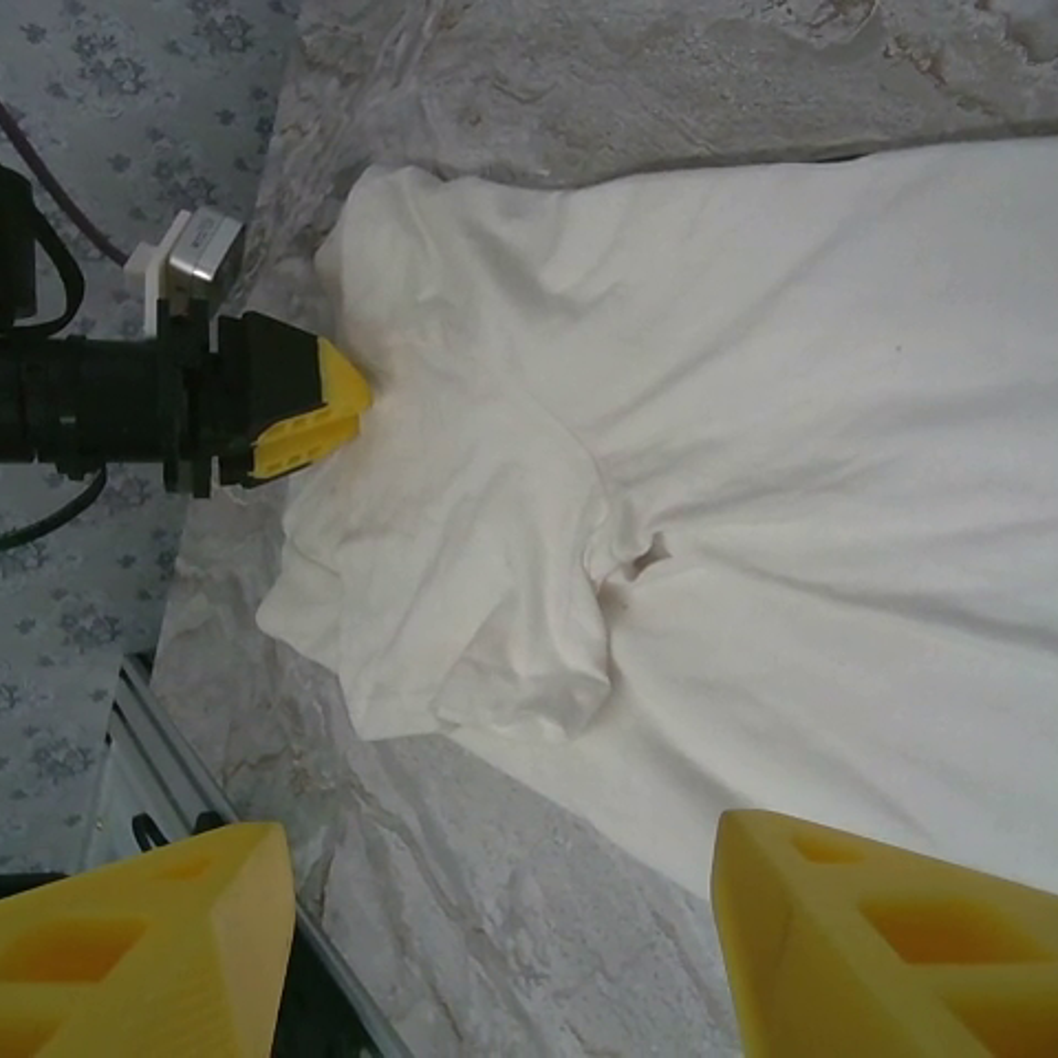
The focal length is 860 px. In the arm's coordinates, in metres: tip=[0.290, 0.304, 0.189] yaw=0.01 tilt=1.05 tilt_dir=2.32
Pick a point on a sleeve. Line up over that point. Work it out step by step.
Sleeve: at (490, 618)
Going straight down, the gripper lands at: (1054, 792)
Error right in the picture: about -0.197 m
Error up in the picture: about 0.067 m
Picture right, in the arm's axes = (cos(yaw), sin(yaw)) = (cos(0.01), sin(0.01)) = (1.000, 0.010)
Picture up, in the arm's axes = (-sin(yaw), cos(yaw)) = (-0.010, 1.000)
Move = error right * picture right + error up * picture up = -0.197 * (1.000, 0.010) + 0.067 * (-0.010, 1.000) = (-0.198, 0.065) m
Target = tip + move = (0.290, 0.304) + (-0.198, 0.065) = (0.092, 0.369) m
Length of the move = sqrt((-0.198)^2 + 0.065^2) = 0.208 m
Already lined up (within 0.02 m)? 0.208 >= 0.02, so no
